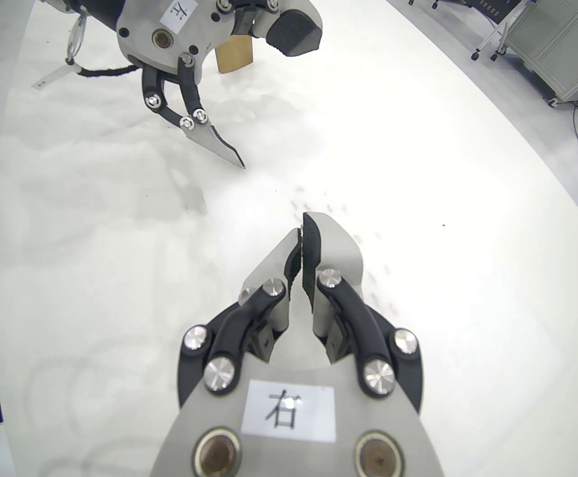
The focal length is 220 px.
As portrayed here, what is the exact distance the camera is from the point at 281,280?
85mm

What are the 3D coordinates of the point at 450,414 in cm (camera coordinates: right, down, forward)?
(10.9, 13.1, 13.5)

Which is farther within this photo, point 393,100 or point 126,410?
point 393,100

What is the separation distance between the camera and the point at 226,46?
223mm

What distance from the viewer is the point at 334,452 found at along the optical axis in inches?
1.71

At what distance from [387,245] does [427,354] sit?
3.29 inches

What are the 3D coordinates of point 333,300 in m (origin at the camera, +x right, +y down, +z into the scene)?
(0.015, 0.026, 0.076)

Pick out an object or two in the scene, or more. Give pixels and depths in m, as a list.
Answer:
- brass padlock [232,53]: 0.231 m

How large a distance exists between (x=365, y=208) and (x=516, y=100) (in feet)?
8.93

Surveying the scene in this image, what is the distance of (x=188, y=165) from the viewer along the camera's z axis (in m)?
0.19

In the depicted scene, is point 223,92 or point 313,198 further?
point 223,92

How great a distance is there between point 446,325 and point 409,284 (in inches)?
1.59

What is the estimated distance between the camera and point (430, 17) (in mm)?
2197

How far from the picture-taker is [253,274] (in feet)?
0.31

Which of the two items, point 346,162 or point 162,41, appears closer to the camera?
point 162,41

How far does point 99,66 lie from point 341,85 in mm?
292

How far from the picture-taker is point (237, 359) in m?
0.06

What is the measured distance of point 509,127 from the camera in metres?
0.28
